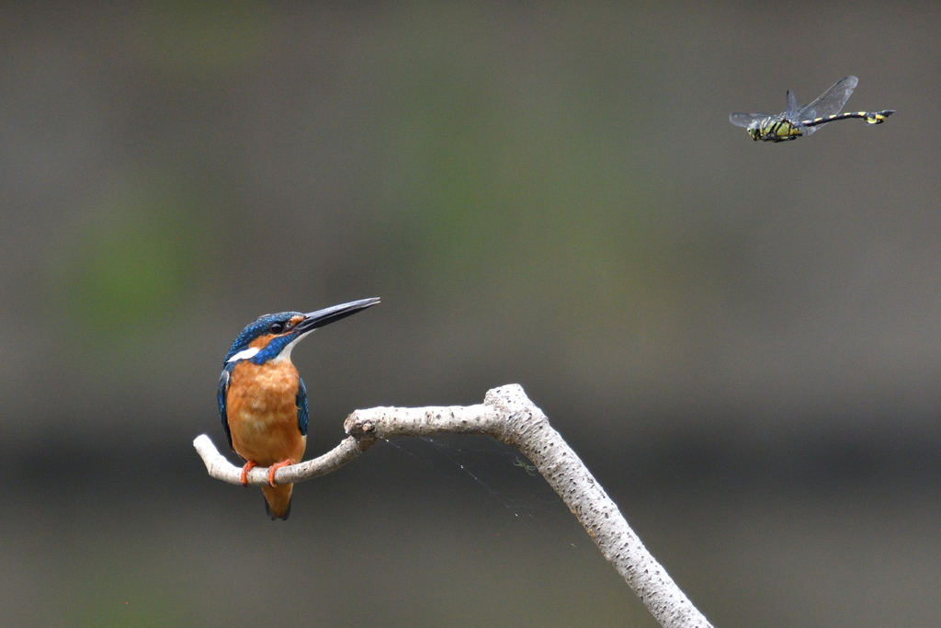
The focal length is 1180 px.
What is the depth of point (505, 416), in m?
0.620
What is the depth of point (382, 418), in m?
0.632
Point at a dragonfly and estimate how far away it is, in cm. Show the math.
Location: (806, 114)
Endpoints: (732, 123), (894, 110)
Size in the image = √((894 - 732)² + (123 - 110)²) = 163 px
True size ≈ 7.7 cm
Depth = focal length · true size / size in the image = 1180 · 7.7 / 163 = 55.7 cm
